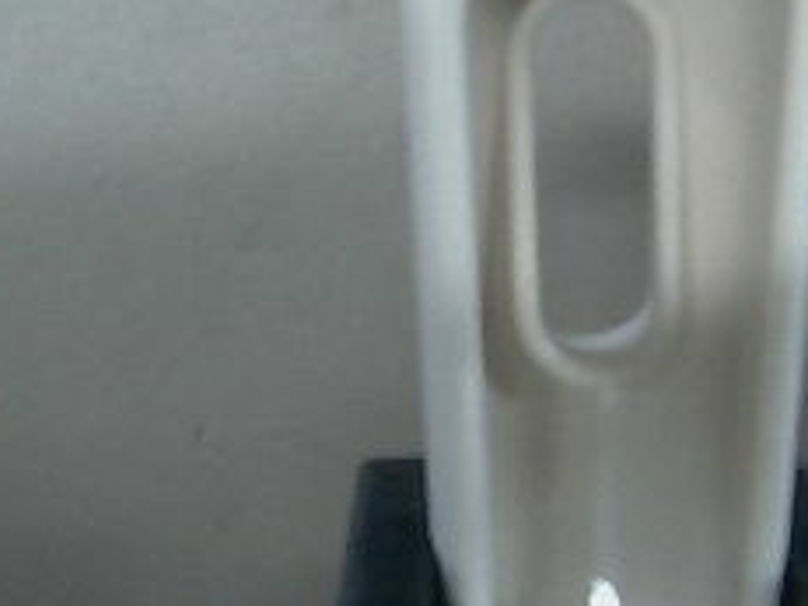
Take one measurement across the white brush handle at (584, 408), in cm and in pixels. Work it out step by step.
True size ≈ 3.2 cm
Edges: (428, 408), (795, 408)
Size in the image = 795 - 428 = 367 px
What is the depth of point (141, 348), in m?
0.249
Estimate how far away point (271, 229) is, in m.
0.250
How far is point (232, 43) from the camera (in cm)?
25.0
